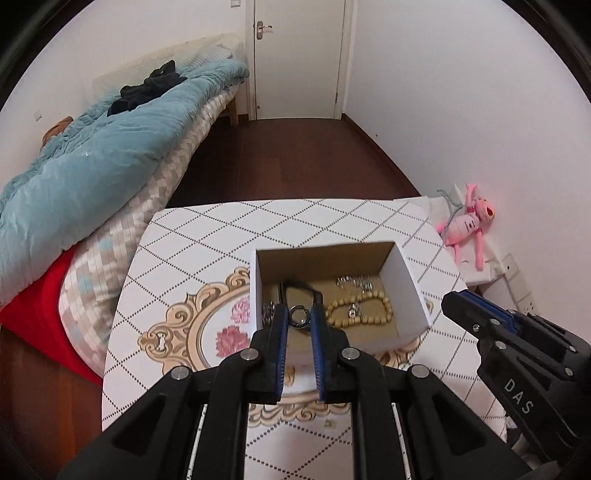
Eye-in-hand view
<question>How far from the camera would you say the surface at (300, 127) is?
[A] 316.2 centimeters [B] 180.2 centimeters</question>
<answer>B</answer>
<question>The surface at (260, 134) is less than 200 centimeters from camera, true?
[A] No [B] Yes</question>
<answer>B</answer>
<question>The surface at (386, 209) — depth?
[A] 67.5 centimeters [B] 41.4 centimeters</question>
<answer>B</answer>
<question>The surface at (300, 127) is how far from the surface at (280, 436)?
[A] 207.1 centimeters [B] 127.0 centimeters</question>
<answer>A</answer>
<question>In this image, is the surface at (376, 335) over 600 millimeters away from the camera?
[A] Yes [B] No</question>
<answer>B</answer>
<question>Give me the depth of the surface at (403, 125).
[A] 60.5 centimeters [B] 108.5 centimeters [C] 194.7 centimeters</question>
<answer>B</answer>
